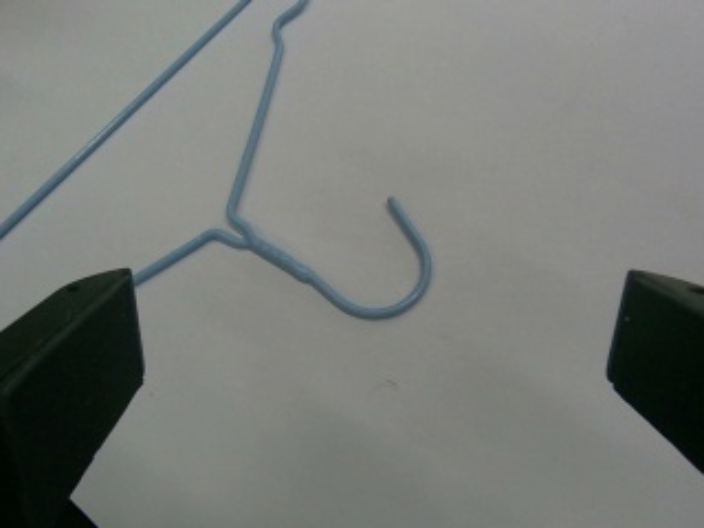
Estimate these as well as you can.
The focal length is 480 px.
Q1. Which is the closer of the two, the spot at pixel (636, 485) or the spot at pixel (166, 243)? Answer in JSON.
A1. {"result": "spot at pixel (636, 485)"}

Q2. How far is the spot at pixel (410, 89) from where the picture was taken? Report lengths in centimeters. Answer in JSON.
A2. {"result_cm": 26.9}

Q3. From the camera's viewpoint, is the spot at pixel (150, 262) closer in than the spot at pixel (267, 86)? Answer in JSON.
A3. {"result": true}

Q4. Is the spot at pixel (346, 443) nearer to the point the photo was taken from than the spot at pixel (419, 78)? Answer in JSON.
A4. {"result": true}

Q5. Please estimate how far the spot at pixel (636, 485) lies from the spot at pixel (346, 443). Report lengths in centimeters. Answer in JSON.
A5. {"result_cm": 10.4}

